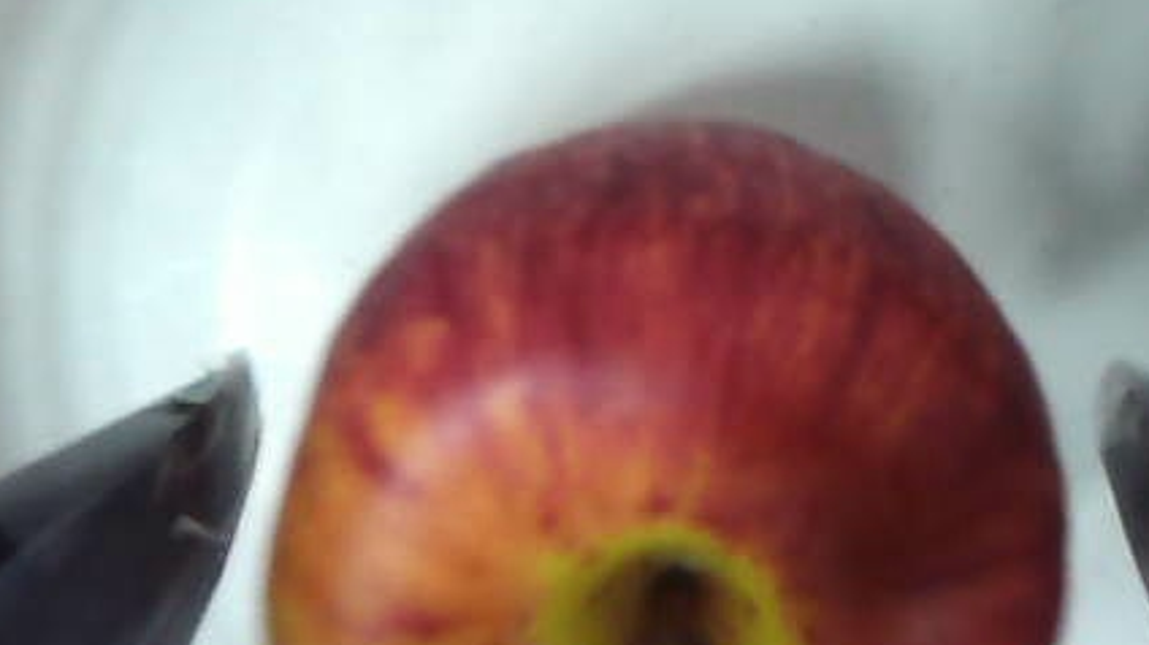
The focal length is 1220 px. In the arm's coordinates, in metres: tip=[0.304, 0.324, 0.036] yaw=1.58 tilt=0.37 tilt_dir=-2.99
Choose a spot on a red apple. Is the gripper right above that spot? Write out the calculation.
Red apple: pixel (673, 464)
Spot straight below the gripper: (687, 398)
Gap right in the image ≈ 0.001 m
Gap up in the image ≈ 0.004 m
Image right, in the arm's axes = (cos(yaw), sin(yaw)) = (cos(1.58), sin(1.58)) = (-0.009, 1.000)
Image up, in the arm's axes = (-sin(yaw), cos(yaw)) = (-1.000, -0.009)
Move = gap right × image right + gap up × image up = 0.001 × (-0.009, 1.000) + 0.004 × (-1.000, -0.009) = (-0.004, 0.001) m
New position = tip + move = (0.304, 0.324) + (-0.004, 0.001) = (0.300, 0.325) m
Distance to move = √((-0.004)² + 0.001²) = 0.004 m
Lined up (within 0.02 m)? 0.004 < 0.02, so yes
